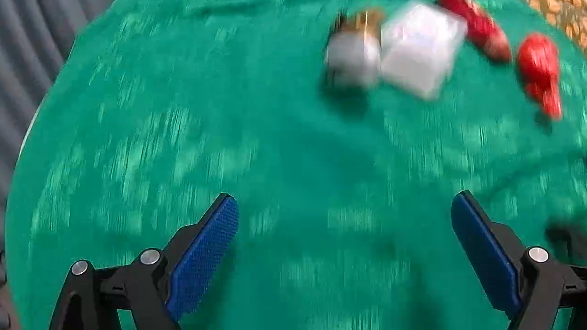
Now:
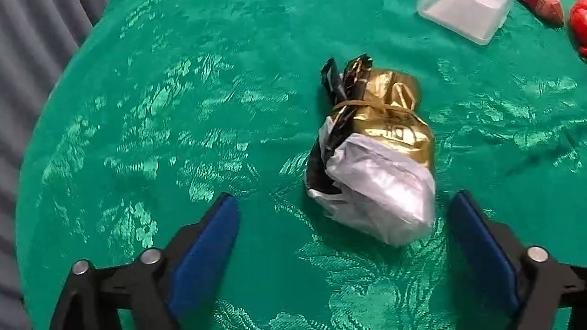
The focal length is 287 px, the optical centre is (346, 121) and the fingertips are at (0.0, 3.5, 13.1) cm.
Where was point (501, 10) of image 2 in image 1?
[447, 58]
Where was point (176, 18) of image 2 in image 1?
[142, 65]
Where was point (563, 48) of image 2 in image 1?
[508, 88]
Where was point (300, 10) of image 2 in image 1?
[258, 62]
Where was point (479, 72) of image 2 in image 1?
[423, 124]
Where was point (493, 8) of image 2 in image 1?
[439, 60]
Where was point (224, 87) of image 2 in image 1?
[193, 143]
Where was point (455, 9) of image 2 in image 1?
[402, 64]
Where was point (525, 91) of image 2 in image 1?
[466, 139]
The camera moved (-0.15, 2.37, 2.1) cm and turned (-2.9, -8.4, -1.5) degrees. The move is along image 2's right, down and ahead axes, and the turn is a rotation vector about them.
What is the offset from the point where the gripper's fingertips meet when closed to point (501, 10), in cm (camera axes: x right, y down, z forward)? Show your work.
Match in image 1: (447, 58)
Lens distortion: too large to triangulate
Depth by eye ≈ 16.1 cm
Right of the camera ≈ 10.4 cm
Down from the camera ≈ -7.5 cm
Offset = (right, down, depth) − fingertips = (10.4, -7.5, 16.1) − (0.0, 3.5, 13.1) = (10.4, -11.0, 3.0) cm
Between the fingers? no
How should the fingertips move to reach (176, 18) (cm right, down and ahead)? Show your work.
Match in image 1: (142, 65)
Lens distortion: too large to triangulate
Depth by eye ≈ 20.1 cm
Right of the camera ≈ -14.5 cm
Down from the camera ≈ -8.8 cm
Offset = (right, down, depth) − fingertips = (-14.5, -8.8, 20.1) − (0.0, 3.5, 13.1) = (-14.5, -12.3, 7.0) cm
Between the fingers? no
